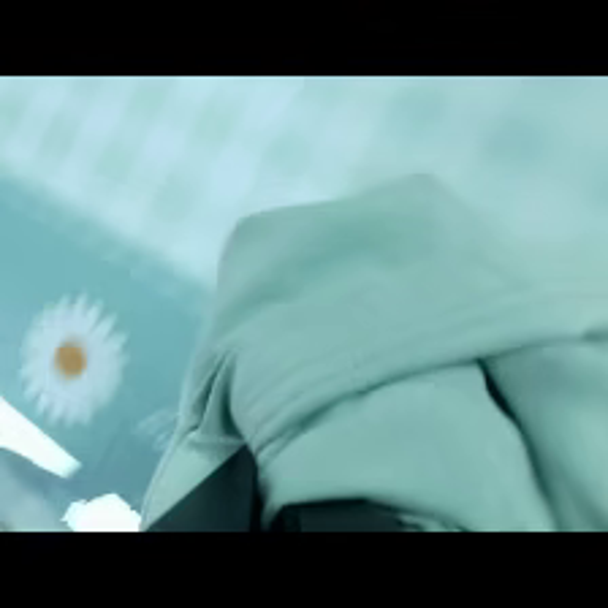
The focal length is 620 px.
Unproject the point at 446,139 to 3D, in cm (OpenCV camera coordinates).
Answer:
(13.5, -14.7, 46.0)

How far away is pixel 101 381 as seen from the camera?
22.14 inches

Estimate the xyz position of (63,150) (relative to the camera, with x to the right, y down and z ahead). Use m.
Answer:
(-0.194, -0.182, 0.604)

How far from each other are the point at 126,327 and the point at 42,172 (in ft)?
0.617

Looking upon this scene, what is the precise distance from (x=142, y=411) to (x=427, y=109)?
0.337 metres

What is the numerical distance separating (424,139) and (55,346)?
1.222ft

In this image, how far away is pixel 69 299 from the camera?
0.583 metres

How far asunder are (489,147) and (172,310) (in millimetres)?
281

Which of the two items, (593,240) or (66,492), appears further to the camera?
(66,492)

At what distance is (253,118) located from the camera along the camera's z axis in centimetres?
52.5

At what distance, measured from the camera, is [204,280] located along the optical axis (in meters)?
0.528

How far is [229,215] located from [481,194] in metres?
0.201

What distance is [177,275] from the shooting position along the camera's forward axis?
538 millimetres

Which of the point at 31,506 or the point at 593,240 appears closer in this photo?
the point at 593,240

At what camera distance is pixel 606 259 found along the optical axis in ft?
1.337

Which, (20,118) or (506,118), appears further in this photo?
(20,118)

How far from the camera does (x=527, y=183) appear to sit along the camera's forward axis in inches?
17.02

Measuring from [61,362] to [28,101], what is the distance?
26.9 cm

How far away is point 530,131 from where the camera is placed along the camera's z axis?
0.437m

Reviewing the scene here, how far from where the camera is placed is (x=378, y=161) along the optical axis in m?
0.479

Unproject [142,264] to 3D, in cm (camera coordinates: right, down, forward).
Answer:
(-10.8, -6.5, 55.4)
